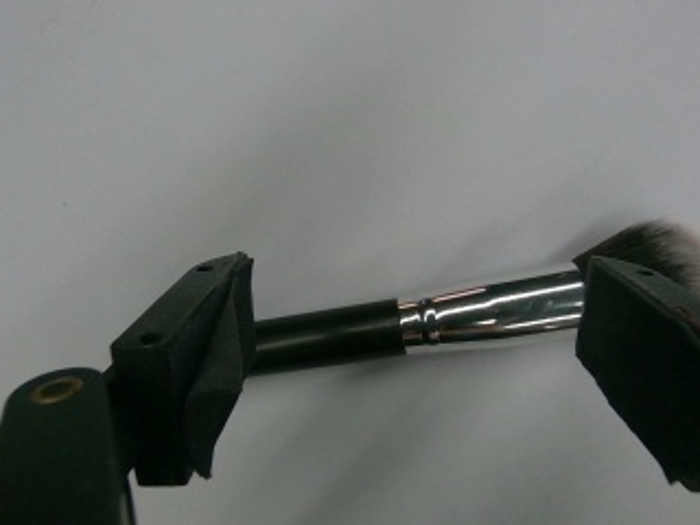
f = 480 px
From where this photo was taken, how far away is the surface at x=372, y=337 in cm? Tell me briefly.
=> 13.4 centimeters.
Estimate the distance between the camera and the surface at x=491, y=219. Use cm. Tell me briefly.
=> Approximately 14.6 centimeters.
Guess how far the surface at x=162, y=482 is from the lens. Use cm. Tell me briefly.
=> I'd say 7.3 centimeters.
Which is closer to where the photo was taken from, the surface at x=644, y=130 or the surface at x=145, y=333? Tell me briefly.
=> The surface at x=145, y=333 is the nearer one.
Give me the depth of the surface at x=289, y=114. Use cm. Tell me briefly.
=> Somewhere near 15.9 centimeters.
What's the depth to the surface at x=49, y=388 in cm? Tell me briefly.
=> Roughly 6.8 centimeters.
